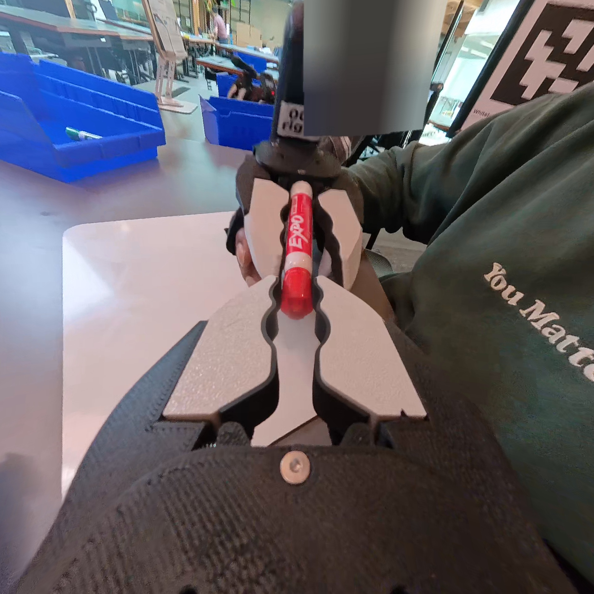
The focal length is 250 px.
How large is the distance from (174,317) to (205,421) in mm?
195

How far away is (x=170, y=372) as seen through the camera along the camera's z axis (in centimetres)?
7.4

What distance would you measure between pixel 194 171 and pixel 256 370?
0.525 m

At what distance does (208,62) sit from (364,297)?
278.9 centimetres

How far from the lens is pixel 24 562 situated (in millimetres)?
119

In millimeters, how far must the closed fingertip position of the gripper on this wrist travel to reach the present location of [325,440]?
123

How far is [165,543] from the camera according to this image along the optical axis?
40 millimetres

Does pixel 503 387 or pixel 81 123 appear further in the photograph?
pixel 81 123

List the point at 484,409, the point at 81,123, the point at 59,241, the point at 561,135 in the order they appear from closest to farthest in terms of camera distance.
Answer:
the point at 484,409 < the point at 561,135 < the point at 59,241 < the point at 81,123

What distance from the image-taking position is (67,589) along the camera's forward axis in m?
0.036

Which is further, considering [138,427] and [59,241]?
[59,241]

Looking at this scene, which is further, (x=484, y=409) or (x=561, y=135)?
(x=561, y=135)

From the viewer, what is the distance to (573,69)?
1.593ft

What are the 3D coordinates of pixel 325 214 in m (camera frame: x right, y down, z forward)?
(0.021, -0.061, 0.185)

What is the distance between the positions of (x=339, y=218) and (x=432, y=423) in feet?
0.488

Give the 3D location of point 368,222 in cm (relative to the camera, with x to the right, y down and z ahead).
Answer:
(11.6, -12.2, 40.6)

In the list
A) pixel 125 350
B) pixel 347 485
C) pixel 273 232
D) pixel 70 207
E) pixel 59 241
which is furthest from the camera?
pixel 70 207

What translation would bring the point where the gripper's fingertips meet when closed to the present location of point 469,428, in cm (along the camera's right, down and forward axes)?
(4.3, 4.1, -8.3)

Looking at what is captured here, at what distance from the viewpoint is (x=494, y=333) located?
7.84 inches

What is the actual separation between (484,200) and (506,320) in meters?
0.137

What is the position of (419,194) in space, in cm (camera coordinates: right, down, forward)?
(17.9, -15.0, 36.5)

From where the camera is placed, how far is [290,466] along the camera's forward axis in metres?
0.052

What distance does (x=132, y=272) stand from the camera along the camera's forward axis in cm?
26.4

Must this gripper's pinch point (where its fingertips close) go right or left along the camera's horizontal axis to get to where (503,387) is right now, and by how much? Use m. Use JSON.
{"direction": "right", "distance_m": 0.148}

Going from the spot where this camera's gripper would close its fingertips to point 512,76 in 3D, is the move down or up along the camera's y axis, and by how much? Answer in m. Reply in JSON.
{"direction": "up", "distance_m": 0.471}

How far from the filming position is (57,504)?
135 mm

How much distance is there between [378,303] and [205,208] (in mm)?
296
